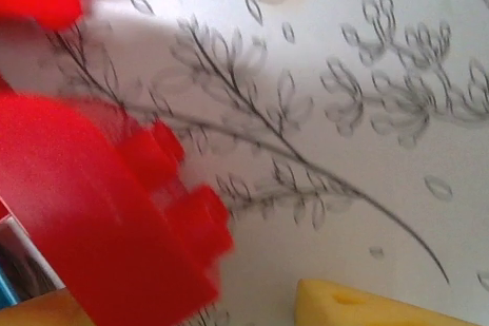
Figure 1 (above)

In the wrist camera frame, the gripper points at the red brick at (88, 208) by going up.
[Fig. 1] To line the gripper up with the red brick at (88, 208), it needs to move 1.7 cm left.
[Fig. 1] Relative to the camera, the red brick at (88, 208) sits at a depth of 6.1 cm.
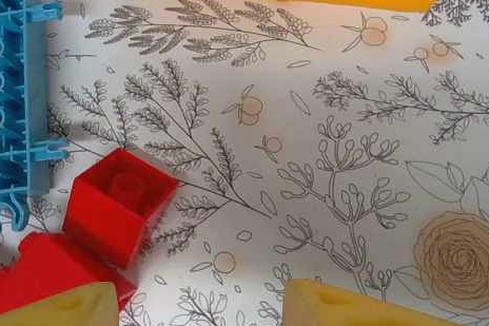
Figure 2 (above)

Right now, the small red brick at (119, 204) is 6.6 cm from the gripper tips.
